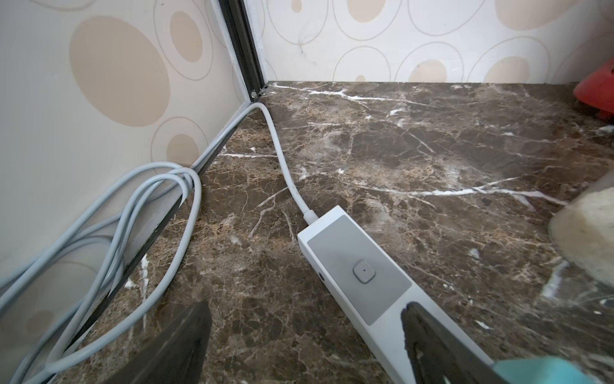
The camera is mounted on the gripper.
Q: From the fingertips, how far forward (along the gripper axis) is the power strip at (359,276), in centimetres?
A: around 4.1 cm
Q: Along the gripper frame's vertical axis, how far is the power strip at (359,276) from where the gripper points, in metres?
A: down 0.022 m
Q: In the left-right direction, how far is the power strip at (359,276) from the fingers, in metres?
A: right 0.036 m
